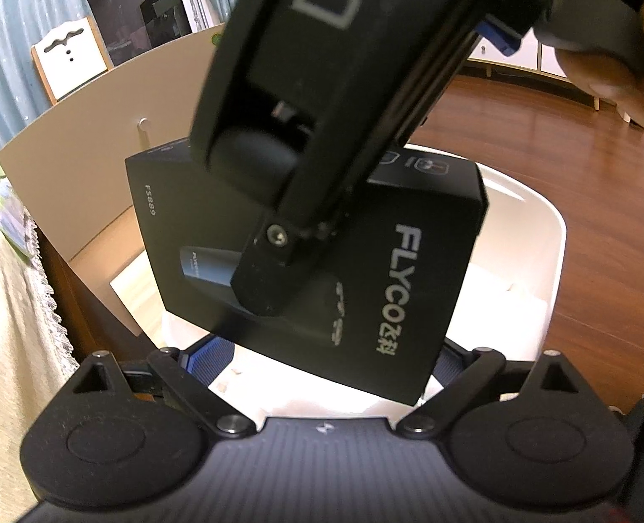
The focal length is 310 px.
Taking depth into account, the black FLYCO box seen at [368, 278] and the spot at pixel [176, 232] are 7.3 centimetres apart.
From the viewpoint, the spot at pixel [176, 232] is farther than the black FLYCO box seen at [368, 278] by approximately 2.4 centimetres.
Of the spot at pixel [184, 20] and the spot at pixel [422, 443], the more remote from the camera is the spot at pixel [184, 20].
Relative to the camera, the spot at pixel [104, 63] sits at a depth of 108.7 centimetres.
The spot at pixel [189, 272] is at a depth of 11.6 centimetres.
